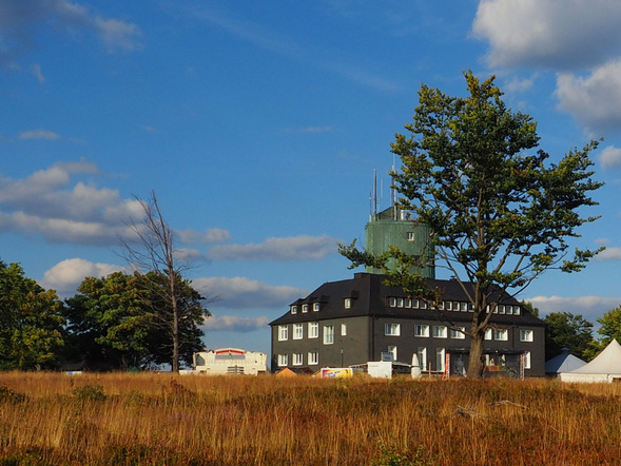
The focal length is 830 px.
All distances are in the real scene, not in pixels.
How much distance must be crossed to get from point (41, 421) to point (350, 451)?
18.7 feet

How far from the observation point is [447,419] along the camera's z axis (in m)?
16.2

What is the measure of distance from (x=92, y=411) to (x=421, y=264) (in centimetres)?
2274

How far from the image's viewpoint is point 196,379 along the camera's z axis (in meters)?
31.0

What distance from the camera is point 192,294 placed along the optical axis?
169 feet

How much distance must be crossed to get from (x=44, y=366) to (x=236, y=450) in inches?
2294

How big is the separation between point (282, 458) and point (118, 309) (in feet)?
204

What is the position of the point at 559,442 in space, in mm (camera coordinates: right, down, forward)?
(4002, 3369, 13117)

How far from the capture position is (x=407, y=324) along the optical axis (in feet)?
253

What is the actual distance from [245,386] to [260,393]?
4049 millimetres

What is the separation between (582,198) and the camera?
1489 inches

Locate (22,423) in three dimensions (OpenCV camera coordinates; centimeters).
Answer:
(-484, 323, 1420)

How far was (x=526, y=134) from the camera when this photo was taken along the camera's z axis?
37.4 metres

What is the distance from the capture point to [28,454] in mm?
9595

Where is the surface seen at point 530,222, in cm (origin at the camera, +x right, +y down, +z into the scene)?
(983, -40, 3654)

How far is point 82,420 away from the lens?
14.8 meters

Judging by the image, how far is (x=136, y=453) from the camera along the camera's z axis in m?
10.6
